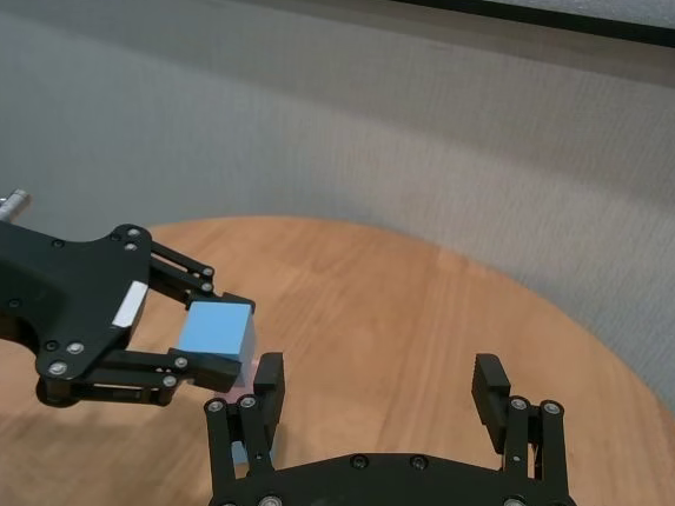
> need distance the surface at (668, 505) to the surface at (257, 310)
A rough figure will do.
32 cm
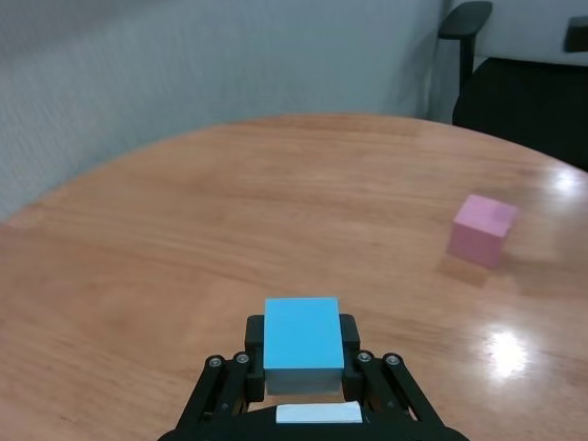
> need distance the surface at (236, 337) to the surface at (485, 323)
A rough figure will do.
15 cm
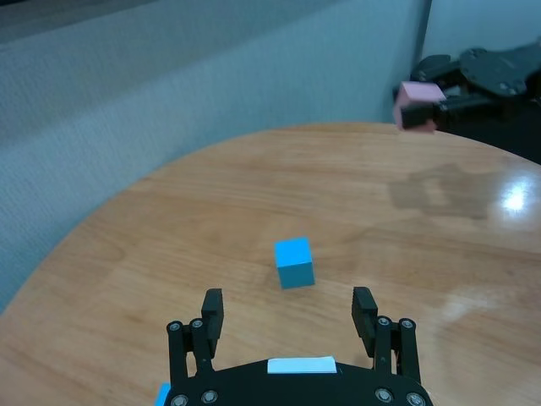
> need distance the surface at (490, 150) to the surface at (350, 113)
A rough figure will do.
60 cm
